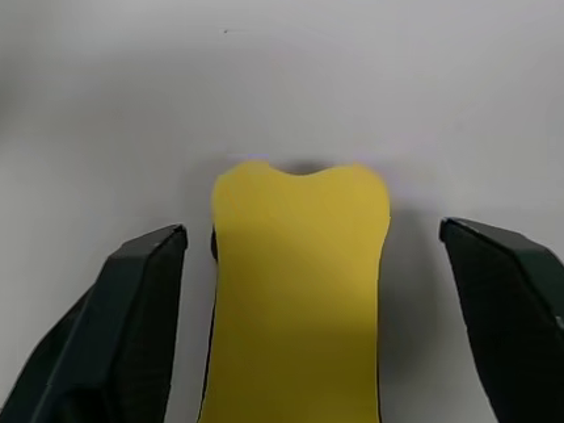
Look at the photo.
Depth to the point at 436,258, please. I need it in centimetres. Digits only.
11.0

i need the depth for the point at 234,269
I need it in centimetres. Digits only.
9.2

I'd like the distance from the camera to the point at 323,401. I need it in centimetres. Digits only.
8.6

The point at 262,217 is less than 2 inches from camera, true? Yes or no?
No

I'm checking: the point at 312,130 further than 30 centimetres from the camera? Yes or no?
No

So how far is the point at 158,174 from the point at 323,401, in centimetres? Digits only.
6.2

